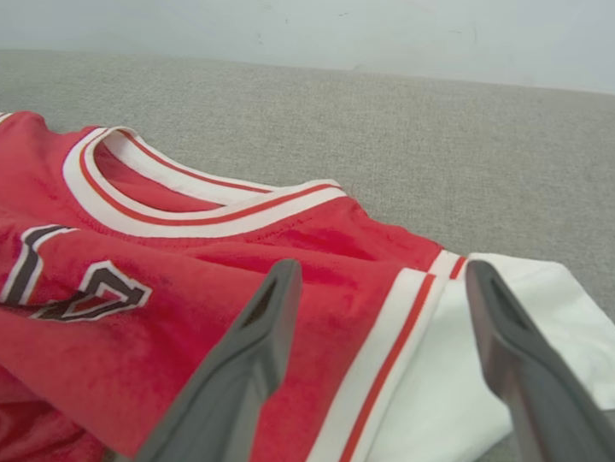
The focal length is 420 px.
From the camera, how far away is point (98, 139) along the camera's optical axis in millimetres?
262

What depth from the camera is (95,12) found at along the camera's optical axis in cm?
57.3

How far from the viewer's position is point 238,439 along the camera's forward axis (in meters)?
0.07

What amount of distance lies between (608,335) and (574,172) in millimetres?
127

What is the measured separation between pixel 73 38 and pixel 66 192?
476 mm

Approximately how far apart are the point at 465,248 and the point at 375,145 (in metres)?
0.10

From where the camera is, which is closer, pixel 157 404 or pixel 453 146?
pixel 157 404

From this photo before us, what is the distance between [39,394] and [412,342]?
12.1 cm

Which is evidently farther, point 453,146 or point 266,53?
point 266,53

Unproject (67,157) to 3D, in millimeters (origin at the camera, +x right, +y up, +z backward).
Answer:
(-130, 40, -253)

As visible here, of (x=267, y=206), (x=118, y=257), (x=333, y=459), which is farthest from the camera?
(x=267, y=206)

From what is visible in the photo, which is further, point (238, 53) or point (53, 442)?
point (238, 53)

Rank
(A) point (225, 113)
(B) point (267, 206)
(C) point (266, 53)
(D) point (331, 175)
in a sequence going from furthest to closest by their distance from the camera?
1. (C) point (266, 53)
2. (A) point (225, 113)
3. (D) point (331, 175)
4. (B) point (267, 206)

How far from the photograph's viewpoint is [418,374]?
0.14 metres

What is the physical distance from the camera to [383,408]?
14.1cm

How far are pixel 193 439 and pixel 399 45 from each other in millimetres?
541

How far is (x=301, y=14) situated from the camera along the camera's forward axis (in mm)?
518

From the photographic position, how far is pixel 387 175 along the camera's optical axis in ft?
0.82

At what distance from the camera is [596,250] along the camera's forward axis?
0.20 meters

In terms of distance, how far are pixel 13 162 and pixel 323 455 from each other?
9.19 inches

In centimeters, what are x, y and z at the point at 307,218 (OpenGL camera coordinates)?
(0.0, 0.6, -20.4)

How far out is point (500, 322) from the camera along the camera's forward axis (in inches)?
3.11

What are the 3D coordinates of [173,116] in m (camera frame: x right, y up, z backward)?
(-0.091, 0.079, -0.309)
